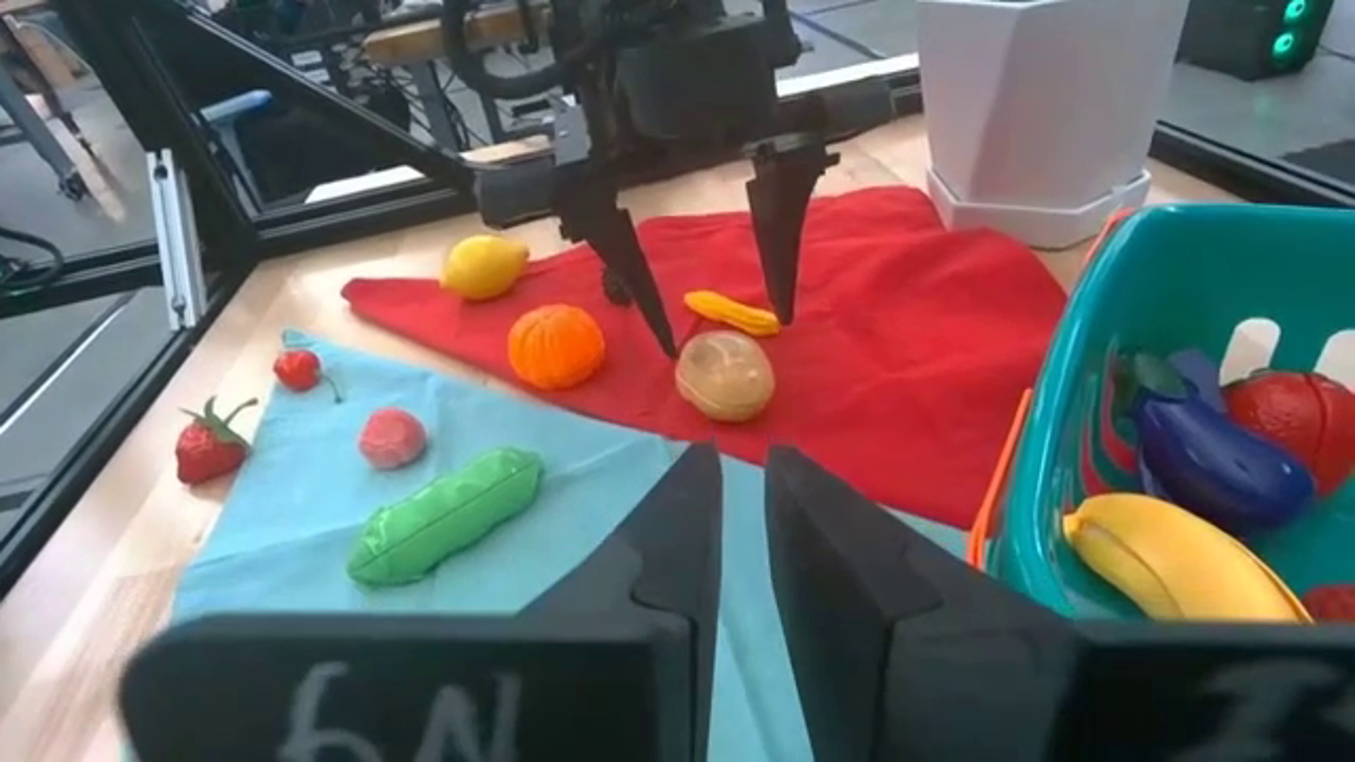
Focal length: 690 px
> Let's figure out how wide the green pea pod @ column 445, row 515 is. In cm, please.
3cm
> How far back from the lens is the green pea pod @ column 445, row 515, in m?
Looks like 0.29m.
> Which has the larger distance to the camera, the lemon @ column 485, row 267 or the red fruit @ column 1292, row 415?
The more distant is the lemon.
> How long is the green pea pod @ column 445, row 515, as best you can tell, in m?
0.09m end to end.
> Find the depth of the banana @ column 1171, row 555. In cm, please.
The banana @ column 1171, row 555 sits about 21cm away.
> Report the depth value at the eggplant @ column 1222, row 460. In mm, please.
Close to 229mm.
